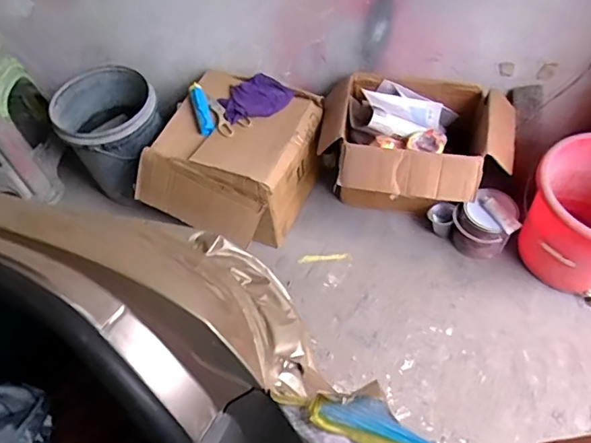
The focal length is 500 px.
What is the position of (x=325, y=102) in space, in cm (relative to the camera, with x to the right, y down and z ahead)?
(9.5, -38.1, 160.6)

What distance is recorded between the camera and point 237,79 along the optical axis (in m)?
1.647

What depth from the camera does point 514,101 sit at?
1.631m

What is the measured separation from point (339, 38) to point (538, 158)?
2.483 feet

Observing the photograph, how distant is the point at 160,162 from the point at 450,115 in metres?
0.952

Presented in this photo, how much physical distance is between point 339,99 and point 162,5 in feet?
2.075

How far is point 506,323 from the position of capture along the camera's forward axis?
1459mm

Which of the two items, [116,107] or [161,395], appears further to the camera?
[116,107]

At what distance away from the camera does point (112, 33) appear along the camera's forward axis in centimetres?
169.3

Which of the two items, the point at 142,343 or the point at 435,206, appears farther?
the point at 435,206

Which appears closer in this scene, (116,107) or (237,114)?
(237,114)

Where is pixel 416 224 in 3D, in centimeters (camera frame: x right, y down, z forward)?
(41.0, 1.0, 169.8)

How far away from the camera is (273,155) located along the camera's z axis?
4.934ft

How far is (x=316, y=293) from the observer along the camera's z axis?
155.1 centimetres

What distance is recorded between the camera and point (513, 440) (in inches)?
52.94

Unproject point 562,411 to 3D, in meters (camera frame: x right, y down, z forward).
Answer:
(0.740, 0.526, 1.392)

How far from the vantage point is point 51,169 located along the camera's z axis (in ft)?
5.806

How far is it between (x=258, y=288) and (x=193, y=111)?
4.017ft

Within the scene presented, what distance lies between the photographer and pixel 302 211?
5.603ft

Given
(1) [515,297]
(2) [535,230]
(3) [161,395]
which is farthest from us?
(1) [515,297]

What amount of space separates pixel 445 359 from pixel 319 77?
38.11 inches

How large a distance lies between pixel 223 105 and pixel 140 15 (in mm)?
409

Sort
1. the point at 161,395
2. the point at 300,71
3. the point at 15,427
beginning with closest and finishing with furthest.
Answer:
the point at 161,395 → the point at 15,427 → the point at 300,71
